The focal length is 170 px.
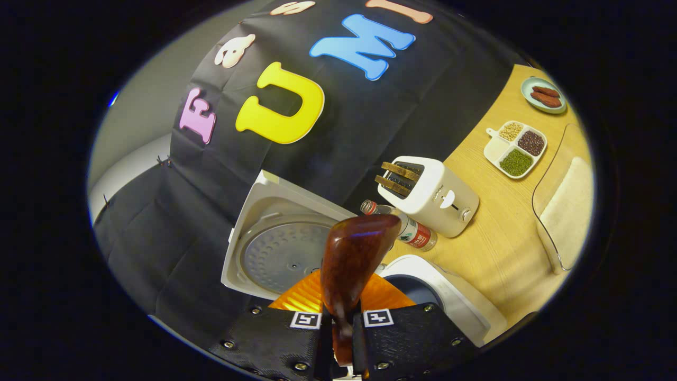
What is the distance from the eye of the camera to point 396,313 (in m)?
0.062

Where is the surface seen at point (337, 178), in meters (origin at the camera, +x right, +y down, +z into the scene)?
(-0.010, -0.061, 0.601)

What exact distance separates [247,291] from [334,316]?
0.223m

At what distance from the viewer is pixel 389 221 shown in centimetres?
7.0

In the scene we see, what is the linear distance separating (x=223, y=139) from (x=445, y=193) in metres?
0.778

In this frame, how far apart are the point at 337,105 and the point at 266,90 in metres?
0.268

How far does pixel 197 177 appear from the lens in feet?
2.109

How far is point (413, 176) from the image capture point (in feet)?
0.962

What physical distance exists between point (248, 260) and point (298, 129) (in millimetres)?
473

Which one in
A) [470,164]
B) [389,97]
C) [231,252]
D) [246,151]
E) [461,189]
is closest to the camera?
[231,252]

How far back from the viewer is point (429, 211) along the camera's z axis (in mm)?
257

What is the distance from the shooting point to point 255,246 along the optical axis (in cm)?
19.6

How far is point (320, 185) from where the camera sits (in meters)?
0.619

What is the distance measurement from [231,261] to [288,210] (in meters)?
0.132

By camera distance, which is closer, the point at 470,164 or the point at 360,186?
the point at 470,164

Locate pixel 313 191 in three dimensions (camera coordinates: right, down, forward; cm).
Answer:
(-10.1, -0.9, 63.3)

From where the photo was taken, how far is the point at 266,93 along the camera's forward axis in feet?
1.526

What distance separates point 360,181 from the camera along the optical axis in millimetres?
597

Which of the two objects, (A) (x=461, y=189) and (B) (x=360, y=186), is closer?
(A) (x=461, y=189)

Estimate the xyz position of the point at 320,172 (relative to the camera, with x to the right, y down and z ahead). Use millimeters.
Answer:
(-71, -87, 596)

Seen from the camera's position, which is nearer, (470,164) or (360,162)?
(470,164)

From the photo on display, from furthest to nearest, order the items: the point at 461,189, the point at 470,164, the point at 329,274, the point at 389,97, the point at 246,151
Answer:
the point at 246,151 > the point at 389,97 > the point at 470,164 > the point at 461,189 > the point at 329,274

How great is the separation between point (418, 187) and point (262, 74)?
64.8 cm
